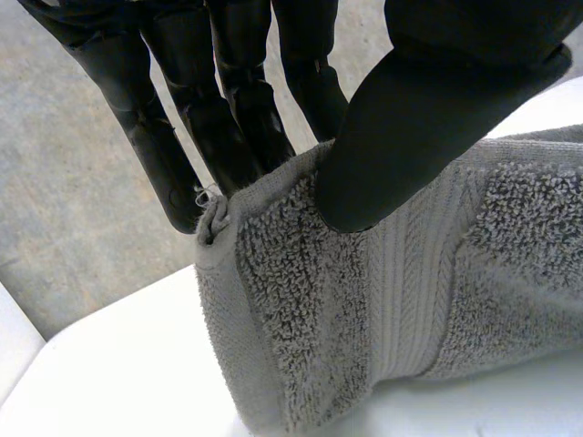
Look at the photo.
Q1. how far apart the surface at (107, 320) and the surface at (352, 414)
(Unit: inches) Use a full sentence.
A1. In the real scene, the surface at (107, 320) and the surface at (352, 414) are separated by 18.5 inches, point to point.

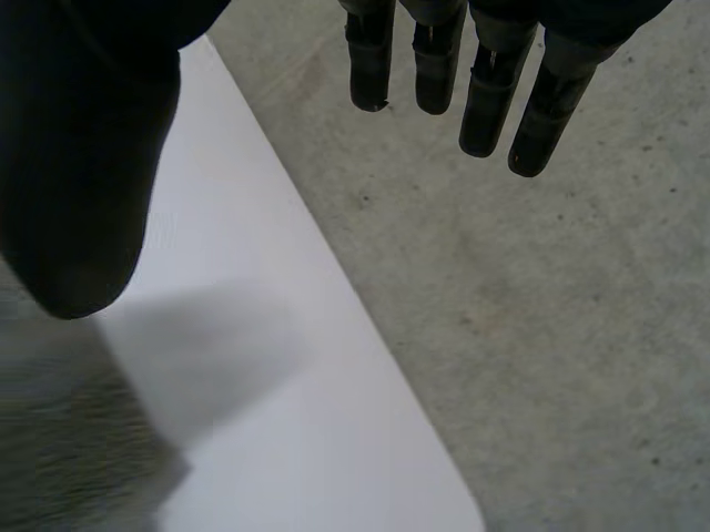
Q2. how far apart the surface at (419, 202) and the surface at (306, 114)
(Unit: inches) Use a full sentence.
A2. In the real scene, the surface at (419, 202) and the surface at (306, 114) are separated by 7.8 inches, point to point.

